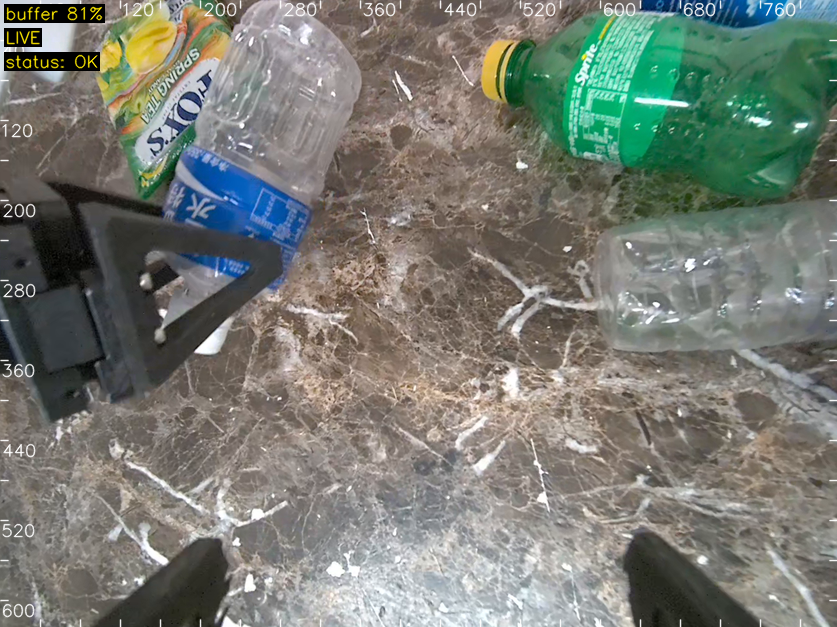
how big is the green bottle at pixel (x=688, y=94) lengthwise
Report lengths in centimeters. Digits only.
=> 15.6
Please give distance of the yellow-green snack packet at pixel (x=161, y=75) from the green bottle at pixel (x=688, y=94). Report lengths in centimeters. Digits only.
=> 36.6
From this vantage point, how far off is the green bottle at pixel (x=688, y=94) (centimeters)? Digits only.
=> 17.2
